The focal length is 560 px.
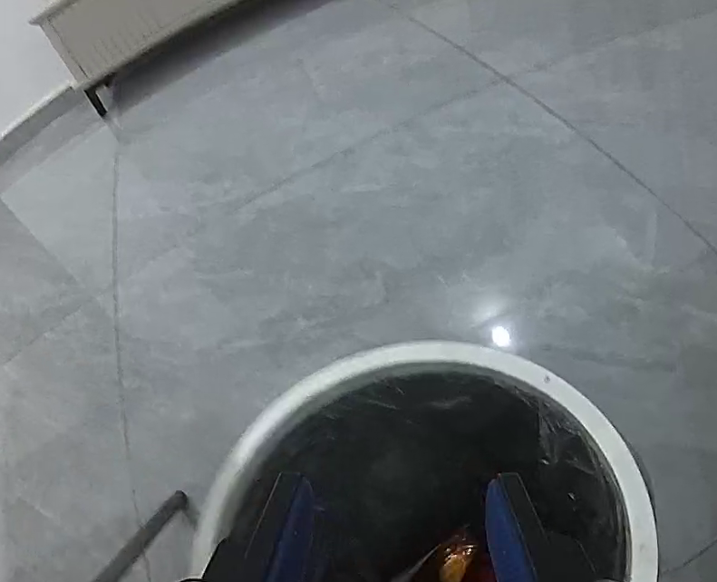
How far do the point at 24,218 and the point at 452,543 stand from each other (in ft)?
4.632

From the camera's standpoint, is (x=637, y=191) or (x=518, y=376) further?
(x=637, y=191)

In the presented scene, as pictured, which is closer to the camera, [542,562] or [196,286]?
[542,562]

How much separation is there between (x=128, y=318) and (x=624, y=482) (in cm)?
82.5

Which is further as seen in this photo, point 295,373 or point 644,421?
point 295,373

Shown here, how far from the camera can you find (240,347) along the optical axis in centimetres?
75.1

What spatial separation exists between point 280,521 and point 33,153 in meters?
1.969

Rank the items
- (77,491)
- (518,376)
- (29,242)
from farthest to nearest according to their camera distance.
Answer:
(29,242) > (77,491) > (518,376)

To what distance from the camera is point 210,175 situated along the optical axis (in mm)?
1069

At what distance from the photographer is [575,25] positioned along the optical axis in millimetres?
1048

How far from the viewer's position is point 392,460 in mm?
381

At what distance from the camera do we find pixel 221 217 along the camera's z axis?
96.1 cm

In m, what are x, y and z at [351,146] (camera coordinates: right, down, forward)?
(-0.015, -0.257, 0.971)

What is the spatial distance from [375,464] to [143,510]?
41.6 cm

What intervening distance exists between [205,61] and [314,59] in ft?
1.491

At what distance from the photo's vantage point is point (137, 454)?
27.39 inches

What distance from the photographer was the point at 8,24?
145.7 centimetres

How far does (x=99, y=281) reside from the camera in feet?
3.222

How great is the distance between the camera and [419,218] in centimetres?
79.6

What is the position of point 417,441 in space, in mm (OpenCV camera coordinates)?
(40, 103, 373)

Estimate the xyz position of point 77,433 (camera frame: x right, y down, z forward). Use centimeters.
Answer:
(-43.5, 20.7, 75.9)

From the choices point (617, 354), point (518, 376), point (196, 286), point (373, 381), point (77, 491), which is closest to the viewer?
point (518, 376)

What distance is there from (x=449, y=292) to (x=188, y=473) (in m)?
0.399
